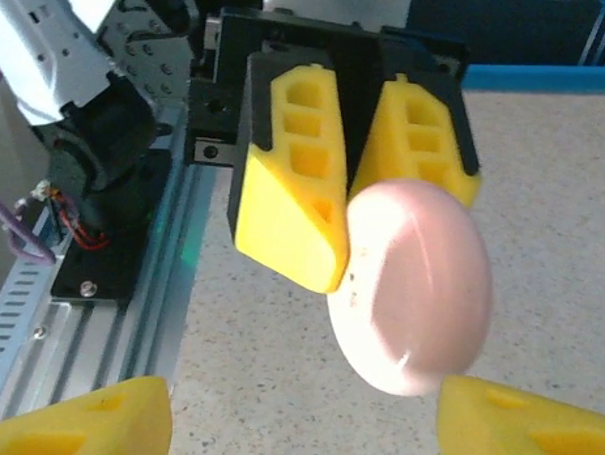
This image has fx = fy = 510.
- Which of the spot at (x=160, y=335) and the spot at (x=190, y=158) is at the greater distance from the camera?
- The spot at (x=160, y=335)
- what is distance between the spot at (x=82, y=145) and the spot at (x=139, y=386)
No need to be exact.
- Approximately 34 centimetres
- how far between the spot at (x=562, y=109) and the spot at (x=177, y=344)
No need to be exact.
- Approximately 54 centimetres
- In three-dimensional space, how far apart are the spot at (x=190, y=158) and the spot at (x=160, y=335)? No need to be exact.
- Approximately 27 centimetres
- What depth does the camera see the spot at (x=562, y=109) at? No need to be exact.
- Approximately 64 centimetres
